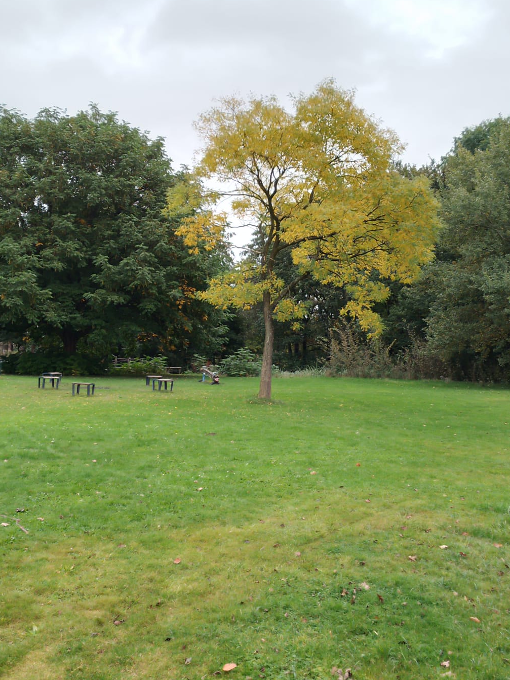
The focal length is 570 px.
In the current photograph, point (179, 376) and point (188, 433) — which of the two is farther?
point (179, 376)

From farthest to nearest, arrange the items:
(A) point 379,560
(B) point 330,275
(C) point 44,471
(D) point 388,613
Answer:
(B) point 330,275, (C) point 44,471, (A) point 379,560, (D) point 388,613

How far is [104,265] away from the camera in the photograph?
26961mm

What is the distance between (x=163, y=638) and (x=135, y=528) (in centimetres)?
226

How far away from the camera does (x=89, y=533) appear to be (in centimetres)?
621

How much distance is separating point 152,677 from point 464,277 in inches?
1064

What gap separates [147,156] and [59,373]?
14.1 meters

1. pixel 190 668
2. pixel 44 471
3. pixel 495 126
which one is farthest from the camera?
pixel 495 126

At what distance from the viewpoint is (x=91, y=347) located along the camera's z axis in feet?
94.1

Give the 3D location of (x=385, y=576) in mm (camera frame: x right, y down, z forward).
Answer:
(1160, 2100, 5208)

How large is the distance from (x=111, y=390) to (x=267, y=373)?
6237 millimetres

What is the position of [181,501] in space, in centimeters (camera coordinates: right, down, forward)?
(-93, 203, 730)

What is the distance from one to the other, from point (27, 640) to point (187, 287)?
2675cm

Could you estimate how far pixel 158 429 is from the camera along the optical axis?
38.2 ft

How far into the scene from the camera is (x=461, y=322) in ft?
94.7

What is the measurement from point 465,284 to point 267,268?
14.3 metres

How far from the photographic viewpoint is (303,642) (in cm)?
420

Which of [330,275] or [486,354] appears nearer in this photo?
[330,275]

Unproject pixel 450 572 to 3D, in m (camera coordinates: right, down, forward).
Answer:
(1.78, 2.11, 5.32)

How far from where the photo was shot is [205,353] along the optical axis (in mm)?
38439

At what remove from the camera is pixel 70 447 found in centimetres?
951

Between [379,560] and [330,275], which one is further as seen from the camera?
[330,275]

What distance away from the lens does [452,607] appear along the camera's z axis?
469 centimetres
